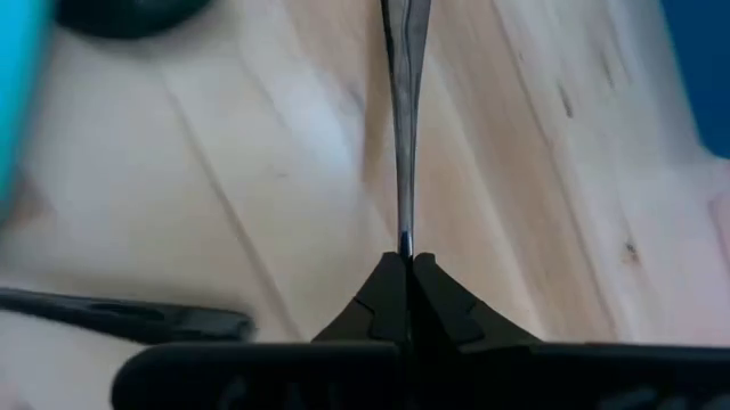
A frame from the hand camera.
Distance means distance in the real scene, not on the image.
Give an estimate of the distance between point <507, 175> and point <662, 368>.

5.0 inches

Can you see whether point <662, 368> or point <104, 354> is farther from the camera?

point <104, 354>

Please tell me the depth of point <619, 247> as seen from the camera.

6.9 inches

What's the distance from my viewpoint to point <87, 177>?

4.3 inches

Less than 10 inches from the camera: is that where point <32, 353> is? Return a boolean.

true

I'd like the distance from the camera to point <452, 119>.

5.7 inches

Please report the distance between the lens and point <507, 175>.

6.1 inches

